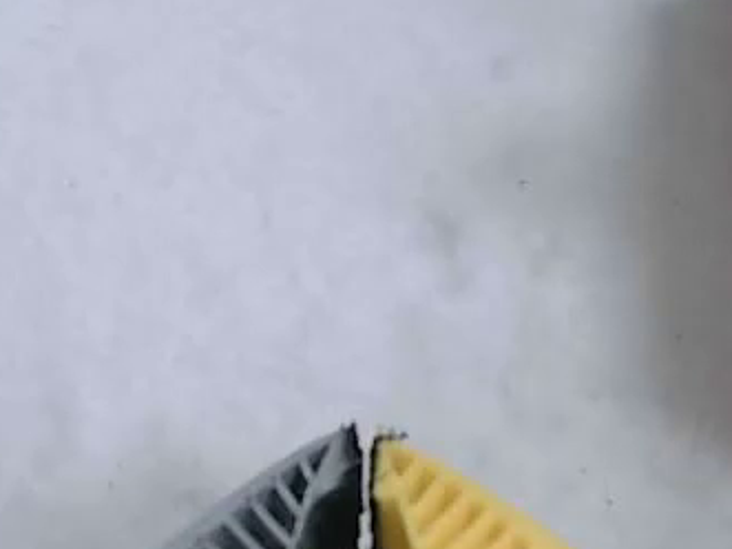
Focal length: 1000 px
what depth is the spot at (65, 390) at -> 8.3 inches
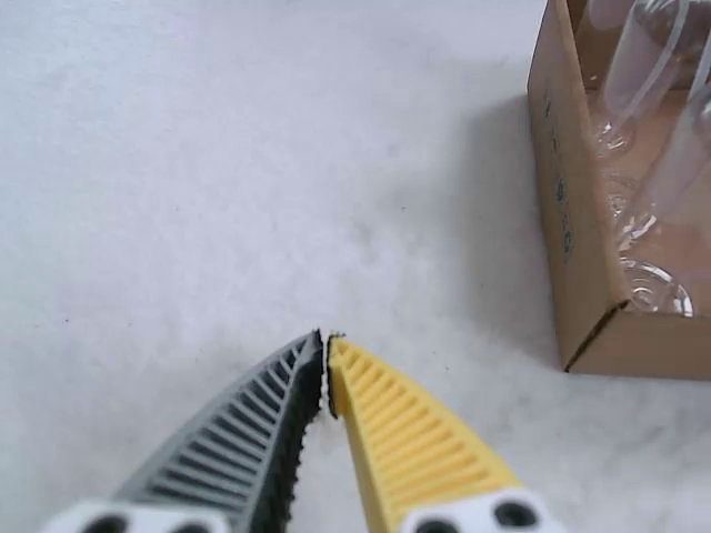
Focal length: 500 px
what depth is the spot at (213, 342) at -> 7.8 inches
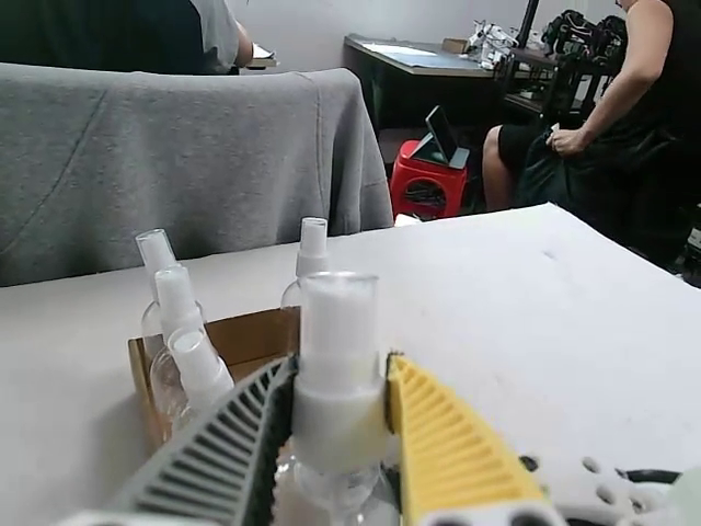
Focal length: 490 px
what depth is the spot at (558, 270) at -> 24.7 inches
